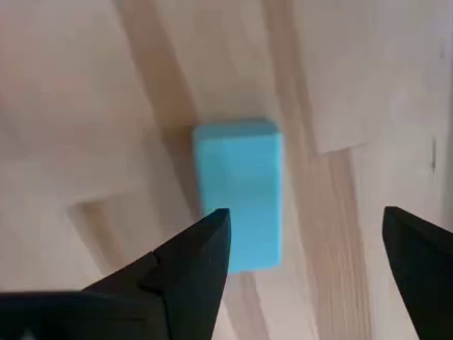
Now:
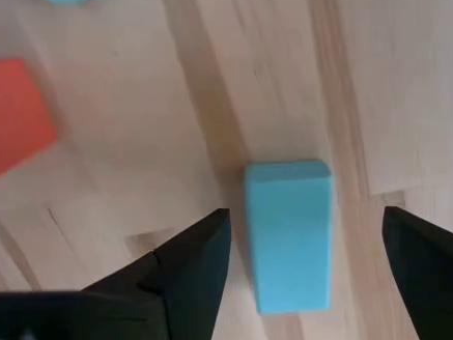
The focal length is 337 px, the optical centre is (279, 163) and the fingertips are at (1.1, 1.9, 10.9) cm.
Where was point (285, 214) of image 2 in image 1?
[235, 172]
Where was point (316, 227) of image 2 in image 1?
[267, 188]
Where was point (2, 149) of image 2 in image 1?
out of view
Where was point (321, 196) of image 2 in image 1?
[270, 153]
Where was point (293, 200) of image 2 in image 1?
[243, 158]
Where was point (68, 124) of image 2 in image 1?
out of view
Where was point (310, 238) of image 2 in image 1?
[262, 200]
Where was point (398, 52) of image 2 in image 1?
[342, 11]
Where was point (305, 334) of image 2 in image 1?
[258, 289]
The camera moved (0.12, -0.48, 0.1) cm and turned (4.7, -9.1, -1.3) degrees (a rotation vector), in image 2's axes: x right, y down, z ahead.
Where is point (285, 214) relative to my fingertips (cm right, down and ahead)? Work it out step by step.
Same point in image 1: (235, 172)
Lens distortion: small
Without the rotation = (235, 172) rotated by (-4.7, 9.1, 1.3) degrees = (288, 199)
Parallax in y = 199 - 214 = -15 px
Pixels from centre = 199 - 163 = 36 px
Depth = (focal length · move down - pixels from centre · move ahead) / parallax = (337 · (-0.48) - 36 · 0.1) / (-15) = (-161.76 - 3.6) / (-15) = -165.36 / (-15) = 11.0 cm
Right of the camera = (x - centre x) · depth / focal length = (285 - 279) · 11.0 / 337 = 0.2 cm
Down from the camera = (y - centre y) · depth / focal length = (214 - 163) · 11.0 / 337 = 1.7 cm
Offset = (right, down, depth) - fingertips = (0.2, 1.7, 11.0) - (1.1, 1.9, 10.9) = (-0.9, -0.2, 0.1) cm
Is that point where the fingertips would close? yes
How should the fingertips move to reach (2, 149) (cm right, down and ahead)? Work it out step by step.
Same point in image 1: out of view, so can't triangulate
Estimated depth ≈ 9.1 cm
Right of the camera = (x - centre x) · depth / focal length = (2 - 279) · 9.1 / 337 = -7.5 cm
Down from the camera = (y - centre y) · depth / focal length = (149 - 163) · 9.1 / 337 = -0.4 cm
Offset = (right, down, depth) - fingertips = (-7.5, -0.4, 9.1) - (1.1, 1.9, 10.9) = (-8.6, -2.3, -1.8) cm
Is that point where the fingertips would close? no
